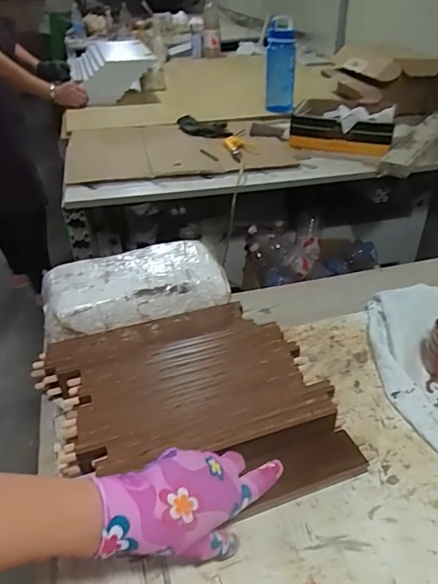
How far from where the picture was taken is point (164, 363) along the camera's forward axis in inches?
22.51

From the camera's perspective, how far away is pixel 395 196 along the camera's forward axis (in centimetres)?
183.1

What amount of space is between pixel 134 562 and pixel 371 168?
3.800 feet

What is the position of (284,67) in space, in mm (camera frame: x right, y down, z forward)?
(236, -806, 1700)

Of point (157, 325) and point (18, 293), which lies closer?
point (157, 325)

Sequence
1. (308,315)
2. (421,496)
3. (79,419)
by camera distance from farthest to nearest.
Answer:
(308,315)
(79,419)
(421,496)

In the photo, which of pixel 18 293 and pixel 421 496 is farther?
pixel 18 293

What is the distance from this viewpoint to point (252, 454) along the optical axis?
48.1cm

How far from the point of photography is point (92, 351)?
1.971 feet

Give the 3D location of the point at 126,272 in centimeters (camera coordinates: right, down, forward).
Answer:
(-12.9, -2.7, 65.9)

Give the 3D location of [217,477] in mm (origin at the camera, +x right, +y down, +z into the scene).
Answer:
(-1, 157, 394)

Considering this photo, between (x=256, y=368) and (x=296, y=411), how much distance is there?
79 mm

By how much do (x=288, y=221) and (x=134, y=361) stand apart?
1.189m

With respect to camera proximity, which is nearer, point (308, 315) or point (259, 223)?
point (308, 315)

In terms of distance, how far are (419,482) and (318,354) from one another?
0.215m

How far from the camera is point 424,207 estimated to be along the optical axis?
1837 millimetres

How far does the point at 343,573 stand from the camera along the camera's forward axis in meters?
0.411

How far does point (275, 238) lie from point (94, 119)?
80.0cm

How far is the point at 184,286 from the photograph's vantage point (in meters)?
0.647

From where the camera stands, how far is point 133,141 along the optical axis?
162.5 centimetres

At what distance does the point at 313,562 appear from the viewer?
42.1cm

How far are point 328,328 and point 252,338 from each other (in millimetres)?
148

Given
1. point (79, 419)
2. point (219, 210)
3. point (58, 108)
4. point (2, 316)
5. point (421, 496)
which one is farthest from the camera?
point (2, 316)
